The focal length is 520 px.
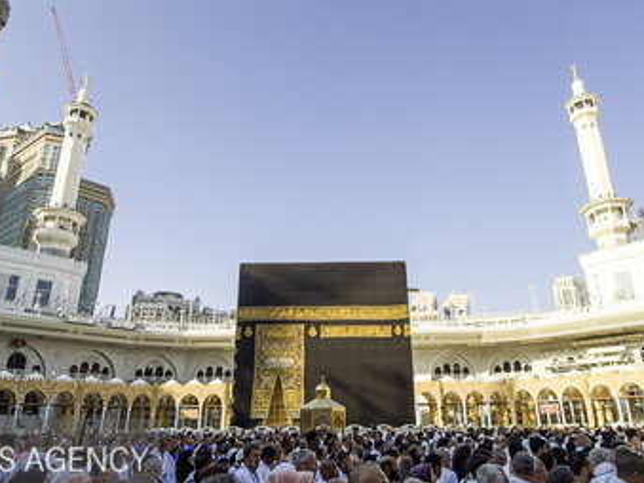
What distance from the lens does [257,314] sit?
24.0 meters

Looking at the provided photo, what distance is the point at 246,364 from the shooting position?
23.3m

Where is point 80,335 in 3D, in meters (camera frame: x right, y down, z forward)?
(-12.30, 4.83, 26.51)

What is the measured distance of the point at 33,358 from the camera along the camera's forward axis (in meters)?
26.6

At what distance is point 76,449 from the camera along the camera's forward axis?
7952mm

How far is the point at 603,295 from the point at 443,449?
91.1ft

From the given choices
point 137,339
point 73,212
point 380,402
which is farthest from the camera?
point 73,212

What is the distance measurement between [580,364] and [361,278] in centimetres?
1228

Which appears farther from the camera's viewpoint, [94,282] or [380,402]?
[94,282]

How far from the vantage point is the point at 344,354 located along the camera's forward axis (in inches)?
917

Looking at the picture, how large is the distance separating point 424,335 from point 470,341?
2.50 m

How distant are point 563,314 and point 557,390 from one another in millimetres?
4314

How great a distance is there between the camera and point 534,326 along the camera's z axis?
26.8m

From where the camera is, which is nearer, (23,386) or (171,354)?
(23,386)

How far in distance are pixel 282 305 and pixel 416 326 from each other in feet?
28.5

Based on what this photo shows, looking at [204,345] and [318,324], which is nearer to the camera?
[318,324]

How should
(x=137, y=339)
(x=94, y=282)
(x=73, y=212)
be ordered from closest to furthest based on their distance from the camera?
1. (x=137, y=339)
2. (x=73, y=212)
3. (x=94, y=282)

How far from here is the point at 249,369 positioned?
76.3 ft

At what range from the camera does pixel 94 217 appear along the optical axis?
2795 inches

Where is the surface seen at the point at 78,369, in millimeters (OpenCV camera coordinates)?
(-12791, 6782, 27346)

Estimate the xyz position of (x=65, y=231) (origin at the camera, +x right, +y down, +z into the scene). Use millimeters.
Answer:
(-16232, -623, 32906)

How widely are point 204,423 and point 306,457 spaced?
77.0ft

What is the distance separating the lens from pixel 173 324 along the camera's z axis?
30024 millimetres
